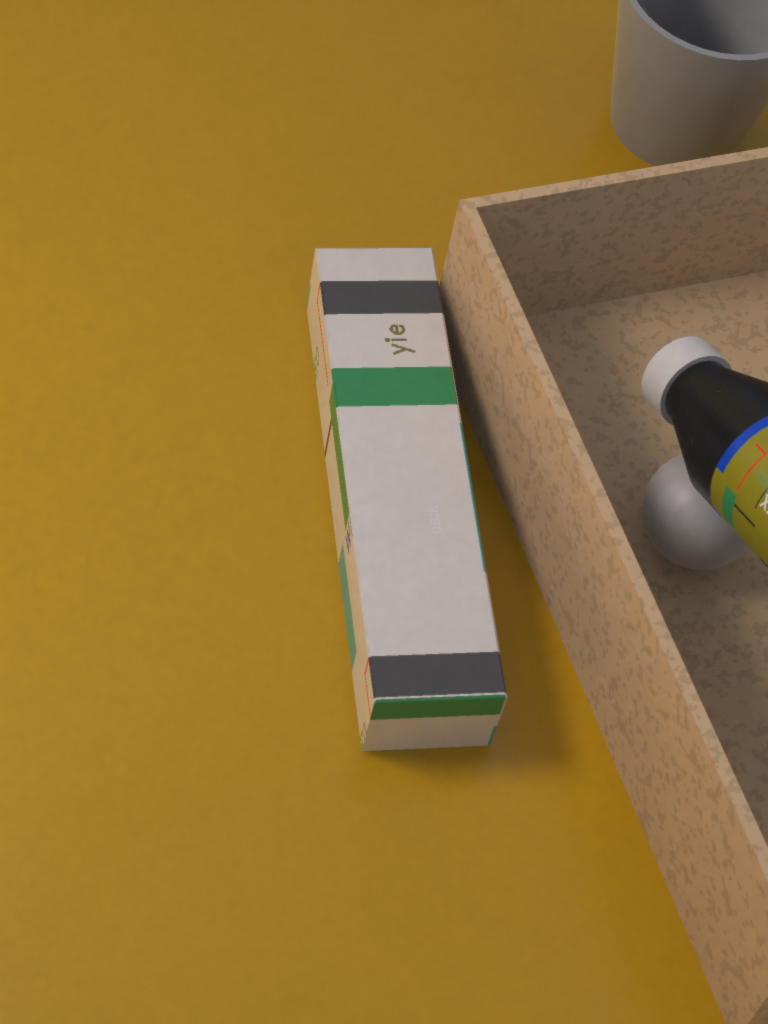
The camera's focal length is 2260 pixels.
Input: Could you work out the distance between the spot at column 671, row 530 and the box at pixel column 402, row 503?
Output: Around 97 mm, point to point.
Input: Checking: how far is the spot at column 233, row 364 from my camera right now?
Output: About 857 mm from the camera.
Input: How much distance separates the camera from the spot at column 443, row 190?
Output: The spot at column 443, row 190 sits about 920 mm away.
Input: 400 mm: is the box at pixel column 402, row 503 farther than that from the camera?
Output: Yes
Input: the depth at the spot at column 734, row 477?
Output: It's roughly 751 mm from the lens.
